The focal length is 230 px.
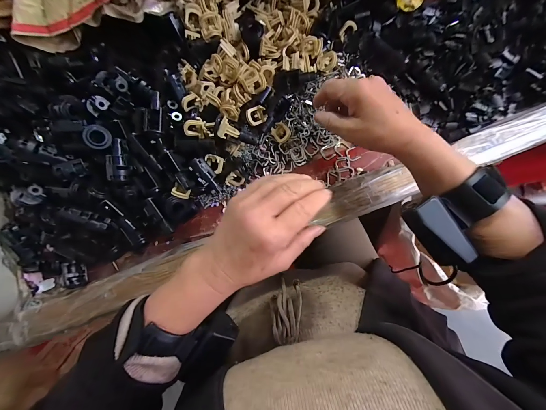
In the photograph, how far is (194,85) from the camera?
30.8cm

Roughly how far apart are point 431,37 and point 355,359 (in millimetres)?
410

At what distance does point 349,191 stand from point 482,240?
0.143 metres

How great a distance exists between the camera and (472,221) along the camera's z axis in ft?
0.688

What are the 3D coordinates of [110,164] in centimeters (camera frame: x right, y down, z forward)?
(-19.7, -4.9, 27.9)

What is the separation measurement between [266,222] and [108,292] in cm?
26.4

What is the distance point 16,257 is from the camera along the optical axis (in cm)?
31.5

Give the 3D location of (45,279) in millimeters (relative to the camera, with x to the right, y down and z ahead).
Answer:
(-316, 104, 320)

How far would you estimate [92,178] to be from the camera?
0.297 meters

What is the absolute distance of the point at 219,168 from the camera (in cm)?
30.2

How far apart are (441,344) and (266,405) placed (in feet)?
0.853

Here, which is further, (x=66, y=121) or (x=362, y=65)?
(x=362, y=65)

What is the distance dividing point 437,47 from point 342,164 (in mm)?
207

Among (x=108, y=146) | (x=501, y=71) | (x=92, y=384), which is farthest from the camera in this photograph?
(x=501, y=71)

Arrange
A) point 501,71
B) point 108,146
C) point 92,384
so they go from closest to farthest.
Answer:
1. point 92,384
2. point 108,146
3. point 501,71

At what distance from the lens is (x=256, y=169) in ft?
1.081

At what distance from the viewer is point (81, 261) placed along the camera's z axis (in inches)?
12.41

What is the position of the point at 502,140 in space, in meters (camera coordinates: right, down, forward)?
(0.304, -0.085, 0.306)

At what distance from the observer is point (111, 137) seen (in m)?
0.274

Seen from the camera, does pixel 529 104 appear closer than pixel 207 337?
No

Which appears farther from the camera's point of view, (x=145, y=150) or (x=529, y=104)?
(x=529, y=104)

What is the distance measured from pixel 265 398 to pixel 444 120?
37.8 centimetres

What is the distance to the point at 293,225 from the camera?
0.579 ft
